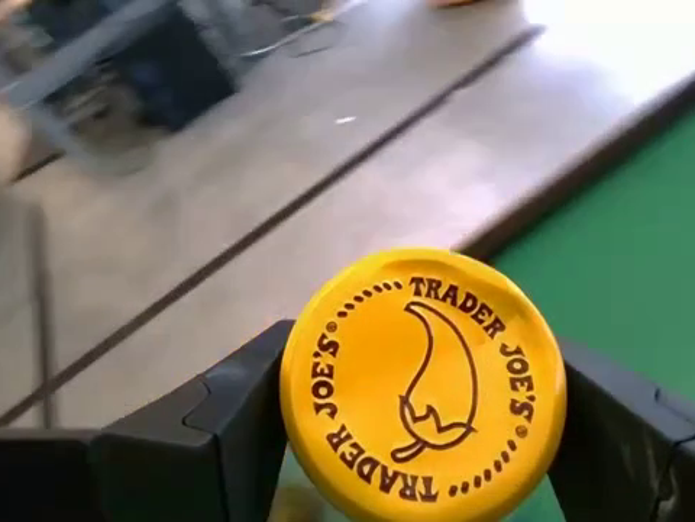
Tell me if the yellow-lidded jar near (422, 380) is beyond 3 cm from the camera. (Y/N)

Y

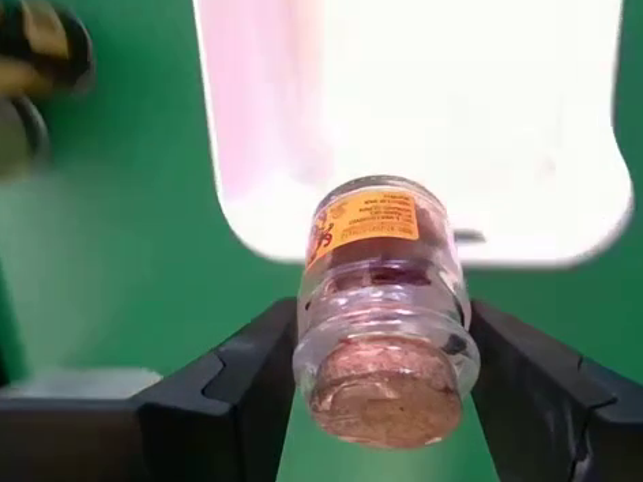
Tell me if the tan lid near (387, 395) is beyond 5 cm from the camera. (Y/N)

Y

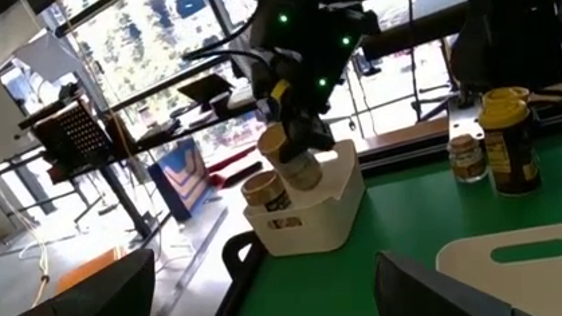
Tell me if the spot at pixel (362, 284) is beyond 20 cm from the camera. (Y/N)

Y

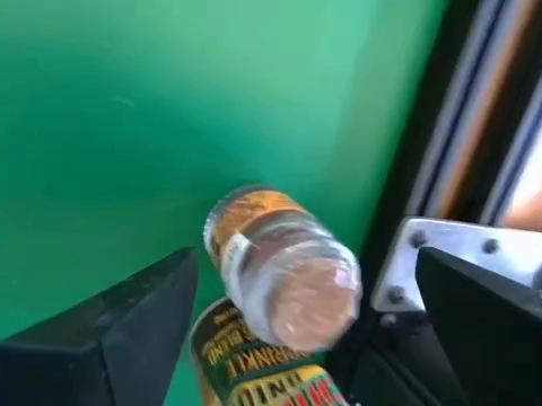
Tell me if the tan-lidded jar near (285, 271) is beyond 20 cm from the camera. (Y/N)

N

